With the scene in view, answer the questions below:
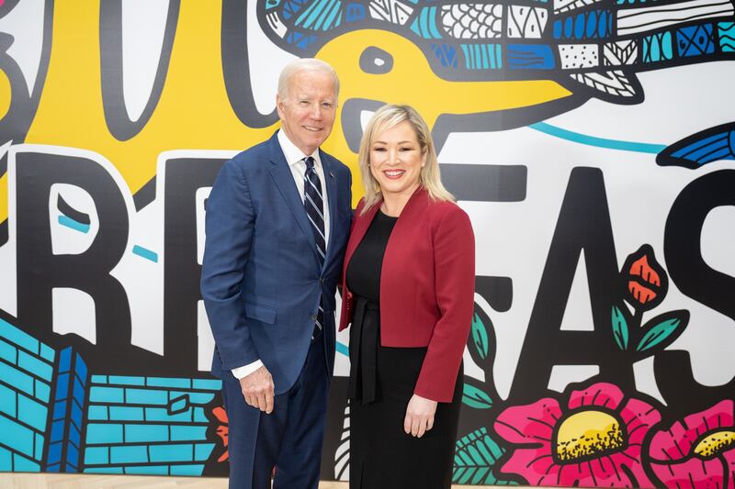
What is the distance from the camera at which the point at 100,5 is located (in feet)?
8.19

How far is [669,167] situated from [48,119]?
3.08 metres

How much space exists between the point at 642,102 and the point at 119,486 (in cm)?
324

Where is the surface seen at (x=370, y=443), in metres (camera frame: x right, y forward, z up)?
(0.01, 1.68, -0.66)

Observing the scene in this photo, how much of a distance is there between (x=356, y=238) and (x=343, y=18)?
131 centimetres

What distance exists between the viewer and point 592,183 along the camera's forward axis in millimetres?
2539

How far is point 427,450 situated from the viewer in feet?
5.35

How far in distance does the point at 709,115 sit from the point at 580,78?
0.67 m

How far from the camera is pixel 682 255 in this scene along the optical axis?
2557 mm

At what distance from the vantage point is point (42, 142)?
2547 millimetres

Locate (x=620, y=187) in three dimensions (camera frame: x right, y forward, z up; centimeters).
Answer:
(126, 254, 28)

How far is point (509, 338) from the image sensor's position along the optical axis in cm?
262

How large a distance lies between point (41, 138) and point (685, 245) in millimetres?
3255

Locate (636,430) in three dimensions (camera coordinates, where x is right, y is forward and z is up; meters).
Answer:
(1.39, 2.64, -0.96)

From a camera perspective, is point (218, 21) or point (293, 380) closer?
point (293, 380)

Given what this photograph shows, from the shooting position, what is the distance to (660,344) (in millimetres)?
2594

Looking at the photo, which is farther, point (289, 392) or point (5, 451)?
point (5, 451)

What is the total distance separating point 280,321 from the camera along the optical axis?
1.74 m

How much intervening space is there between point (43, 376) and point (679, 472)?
131 inches

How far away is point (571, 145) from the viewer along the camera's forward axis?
2520mm

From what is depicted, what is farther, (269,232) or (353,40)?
(353,40)
